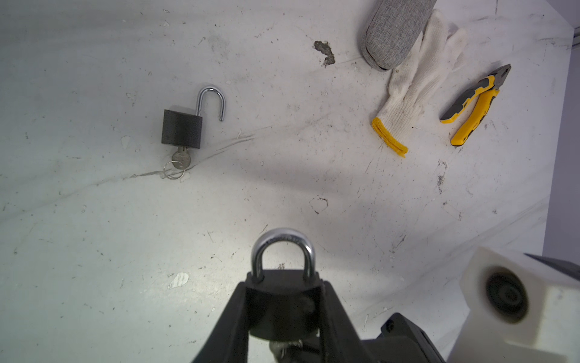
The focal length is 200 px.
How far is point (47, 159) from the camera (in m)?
0.16
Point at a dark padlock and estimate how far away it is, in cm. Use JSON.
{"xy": [282, 292], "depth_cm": 8.2}
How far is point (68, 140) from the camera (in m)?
0.17
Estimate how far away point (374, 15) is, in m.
0.24
